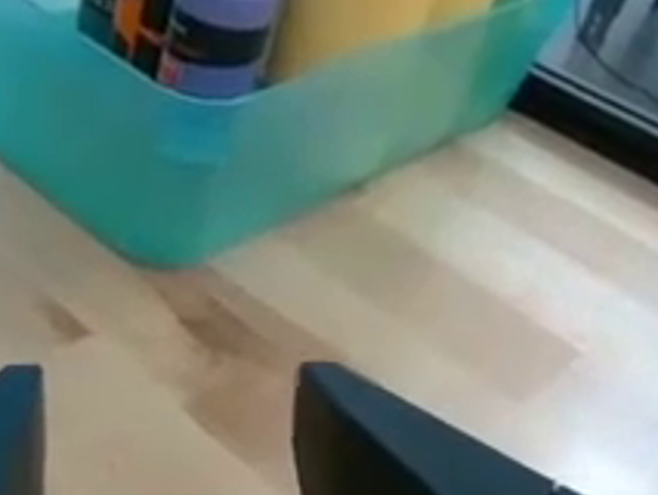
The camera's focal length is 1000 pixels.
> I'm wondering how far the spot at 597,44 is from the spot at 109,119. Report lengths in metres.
2.990 m
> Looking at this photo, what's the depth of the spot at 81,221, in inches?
12.8 in
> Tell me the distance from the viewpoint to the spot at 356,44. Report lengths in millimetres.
358 mm
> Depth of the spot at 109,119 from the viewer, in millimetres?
297 mm
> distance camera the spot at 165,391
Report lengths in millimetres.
278 mm
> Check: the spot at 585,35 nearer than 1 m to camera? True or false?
false
